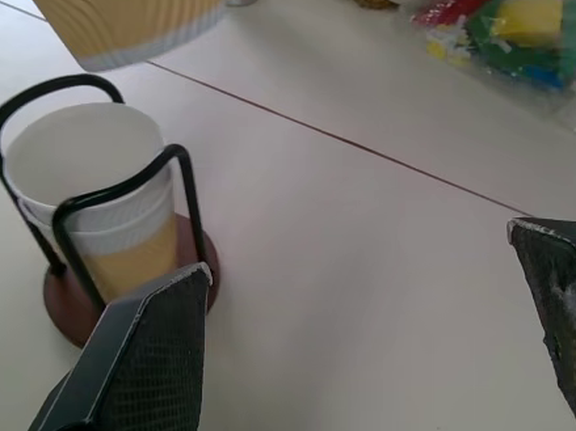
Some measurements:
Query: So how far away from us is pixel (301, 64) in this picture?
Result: 476 millimeters
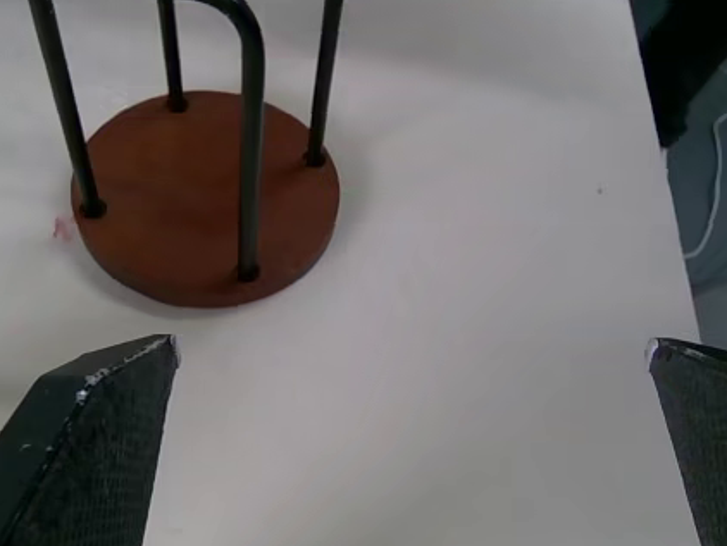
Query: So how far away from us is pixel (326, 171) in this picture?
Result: 273 millimeters
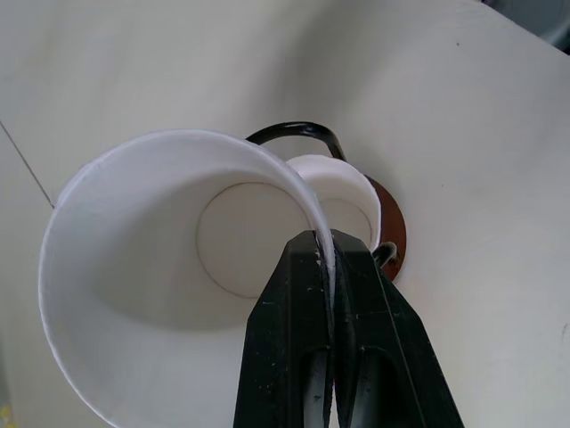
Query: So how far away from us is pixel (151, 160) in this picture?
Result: 88 millimeters
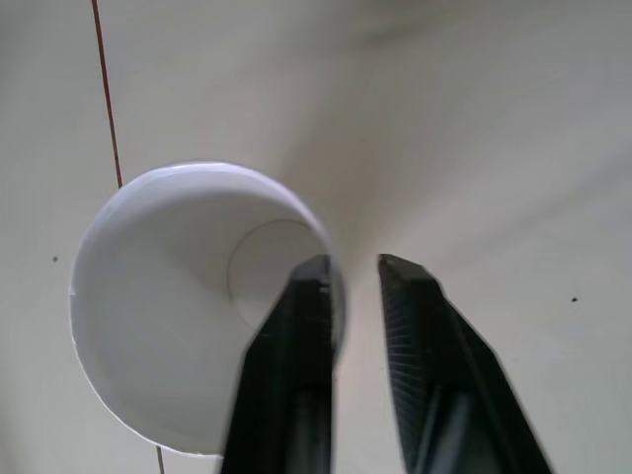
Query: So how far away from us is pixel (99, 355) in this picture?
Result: 99 millimeters
